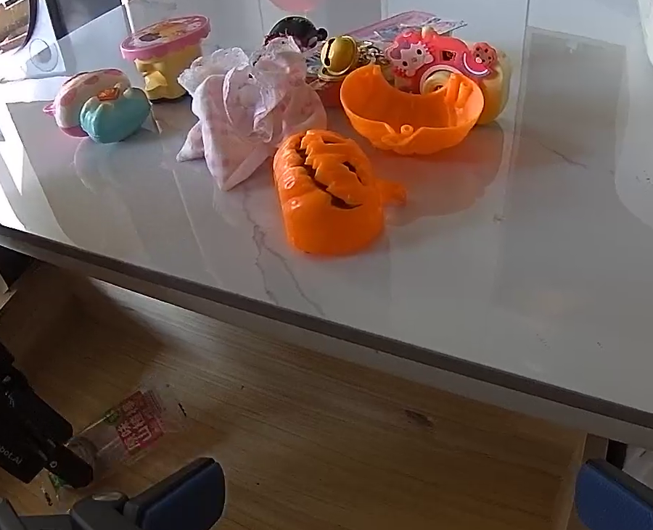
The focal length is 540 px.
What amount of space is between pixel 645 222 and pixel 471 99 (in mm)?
92

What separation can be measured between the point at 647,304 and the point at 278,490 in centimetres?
23.1

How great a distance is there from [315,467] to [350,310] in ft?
0.551

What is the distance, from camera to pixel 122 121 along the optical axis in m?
0.282

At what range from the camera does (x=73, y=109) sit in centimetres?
28.1

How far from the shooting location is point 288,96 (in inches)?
9.17

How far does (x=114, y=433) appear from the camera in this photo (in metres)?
0.340

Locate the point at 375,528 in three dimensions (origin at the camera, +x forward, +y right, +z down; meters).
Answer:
(0.277, 0.025, 0.148)

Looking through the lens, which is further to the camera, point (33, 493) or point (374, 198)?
point (33, 493)

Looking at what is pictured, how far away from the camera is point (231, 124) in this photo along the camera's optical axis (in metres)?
0.233

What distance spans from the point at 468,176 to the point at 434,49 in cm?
6.5

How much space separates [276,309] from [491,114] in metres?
0.147

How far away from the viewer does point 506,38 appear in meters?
0.355

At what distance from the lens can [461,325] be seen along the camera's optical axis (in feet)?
0.560

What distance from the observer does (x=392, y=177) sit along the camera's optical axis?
0.232 meters

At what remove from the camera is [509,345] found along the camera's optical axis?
0.533 ft

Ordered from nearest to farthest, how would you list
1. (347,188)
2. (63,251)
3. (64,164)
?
(347,188), (63,251), (64,164)

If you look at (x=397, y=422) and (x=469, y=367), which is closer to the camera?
(x=469, y=367)

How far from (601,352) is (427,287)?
0.207 ft

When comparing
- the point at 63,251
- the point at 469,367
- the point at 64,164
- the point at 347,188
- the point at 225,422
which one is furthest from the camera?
the point at 225,422

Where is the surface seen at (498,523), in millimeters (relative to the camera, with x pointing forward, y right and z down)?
(267, 95, 145)

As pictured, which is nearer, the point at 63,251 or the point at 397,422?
the point at 63,251

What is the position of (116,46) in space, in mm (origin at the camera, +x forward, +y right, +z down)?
(440, -196, -203)
